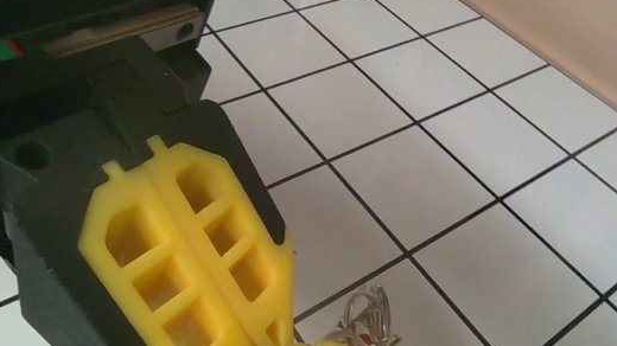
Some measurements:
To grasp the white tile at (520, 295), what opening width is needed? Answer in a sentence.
The physical width of the white tile at (520, 295) comes out to 9.3 cm.

